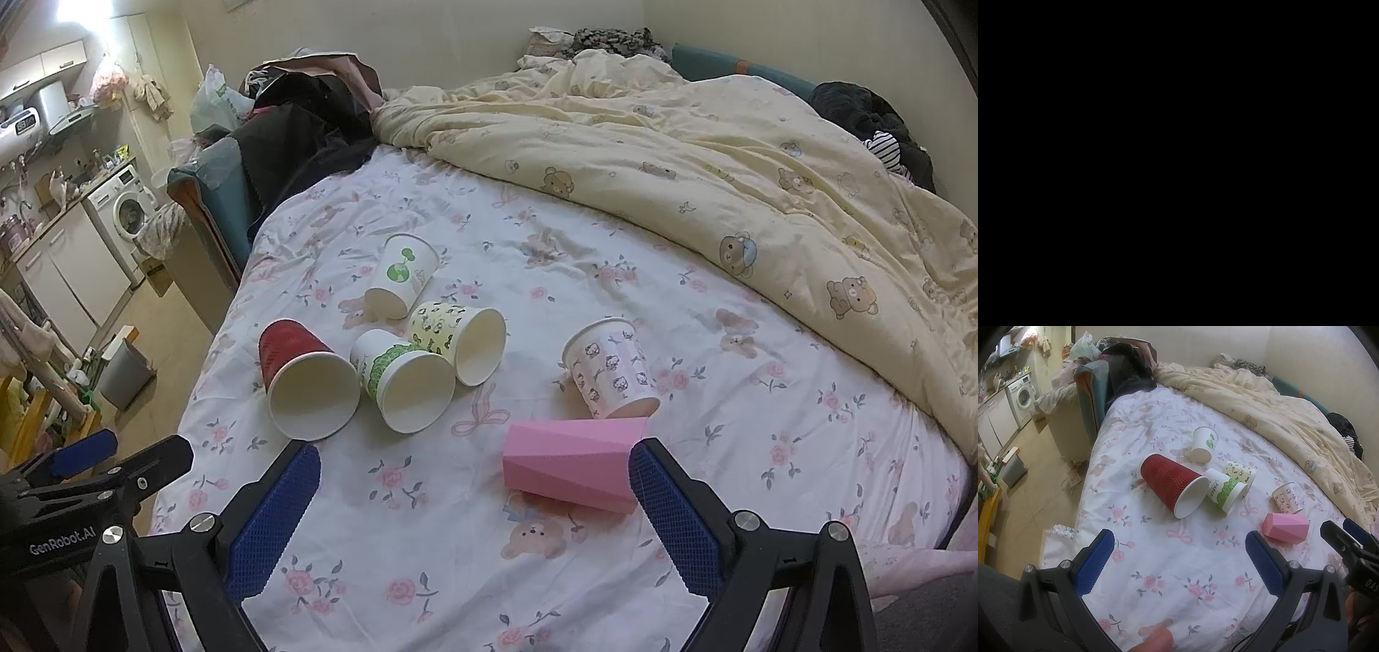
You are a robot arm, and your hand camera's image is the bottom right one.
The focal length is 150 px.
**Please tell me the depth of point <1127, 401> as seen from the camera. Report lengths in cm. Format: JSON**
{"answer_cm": 53.0}

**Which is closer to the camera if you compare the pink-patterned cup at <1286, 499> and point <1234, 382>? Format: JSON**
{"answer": "pink-patterned cup at <1286, 499>"}

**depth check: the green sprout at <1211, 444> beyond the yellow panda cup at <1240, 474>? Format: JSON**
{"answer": true}

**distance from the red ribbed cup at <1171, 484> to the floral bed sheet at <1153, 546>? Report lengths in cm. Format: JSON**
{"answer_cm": 10.8}

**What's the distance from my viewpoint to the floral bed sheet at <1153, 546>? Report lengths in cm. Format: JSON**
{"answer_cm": 23.9}

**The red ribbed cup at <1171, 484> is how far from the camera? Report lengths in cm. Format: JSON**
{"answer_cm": 25.0}

